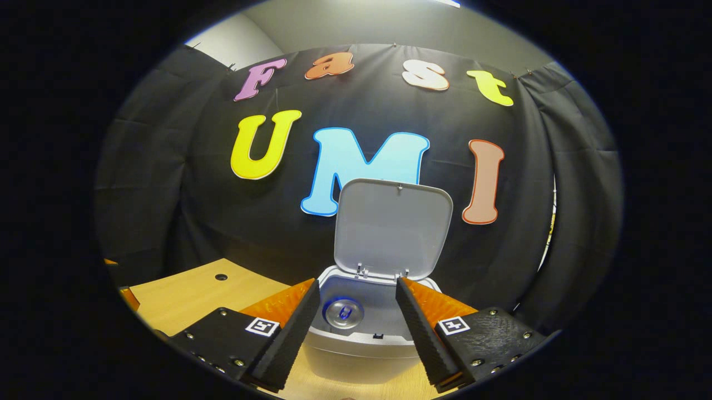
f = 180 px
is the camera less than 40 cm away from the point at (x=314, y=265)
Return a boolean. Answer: False
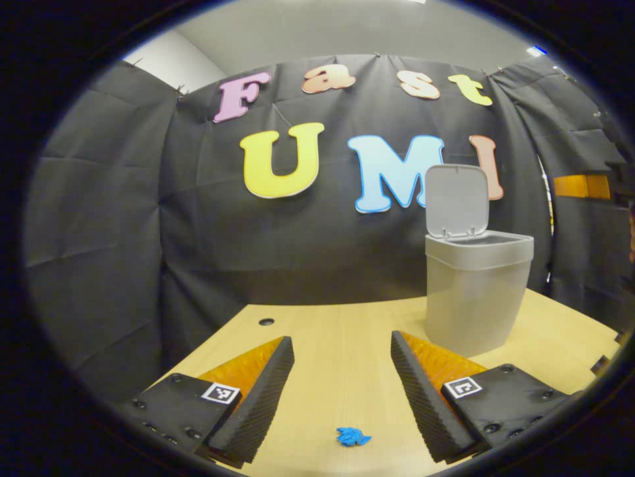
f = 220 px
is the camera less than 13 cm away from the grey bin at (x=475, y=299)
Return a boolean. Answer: False
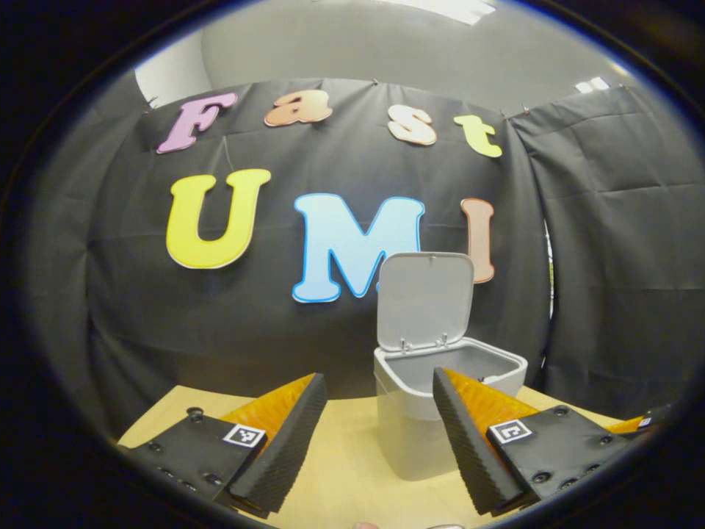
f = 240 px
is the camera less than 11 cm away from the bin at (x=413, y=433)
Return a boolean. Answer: False
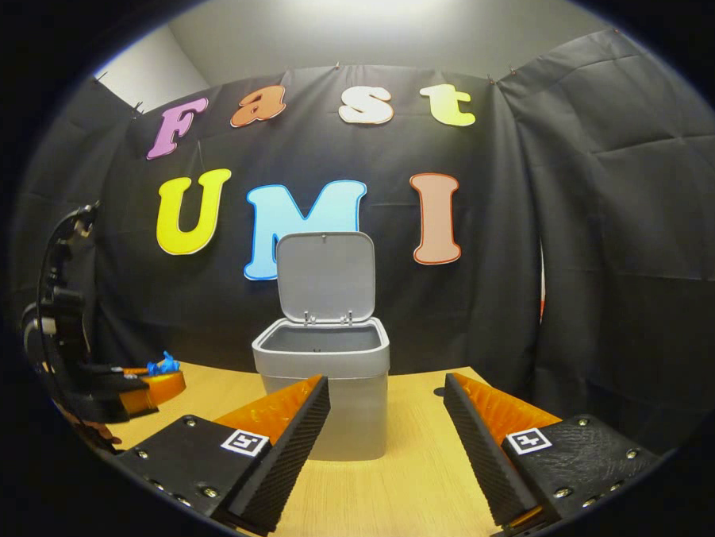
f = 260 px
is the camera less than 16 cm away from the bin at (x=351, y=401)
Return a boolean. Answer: False
